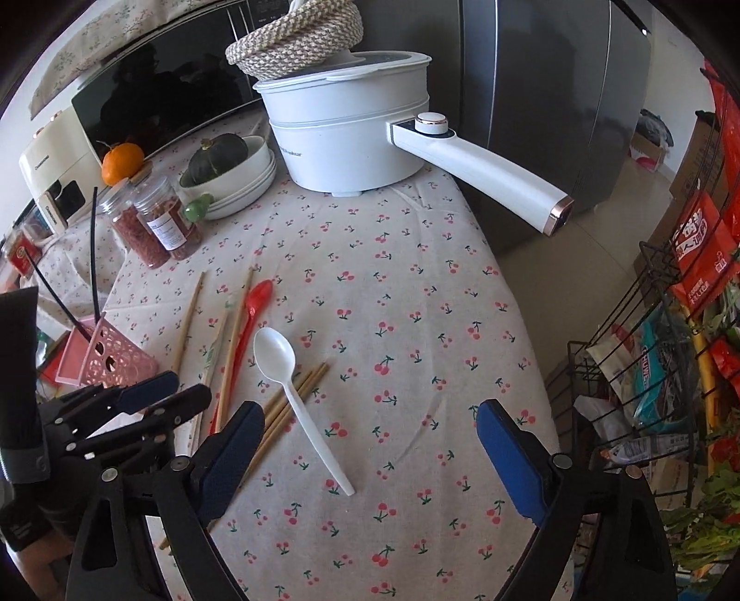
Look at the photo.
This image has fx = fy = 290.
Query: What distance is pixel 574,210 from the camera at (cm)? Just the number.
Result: 66.7
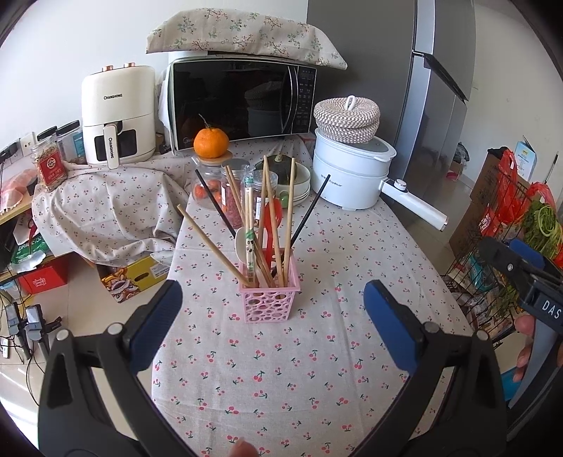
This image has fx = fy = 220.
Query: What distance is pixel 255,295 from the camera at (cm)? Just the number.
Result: 26.6
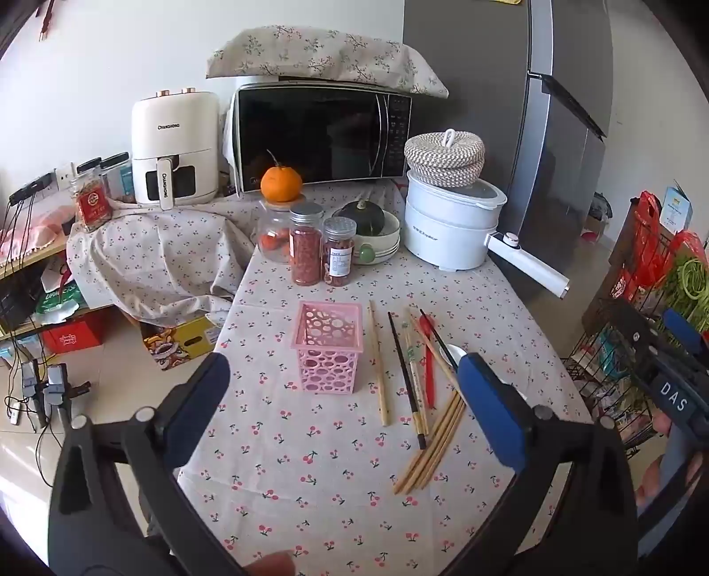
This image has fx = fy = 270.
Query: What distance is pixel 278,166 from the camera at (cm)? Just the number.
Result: 49.3
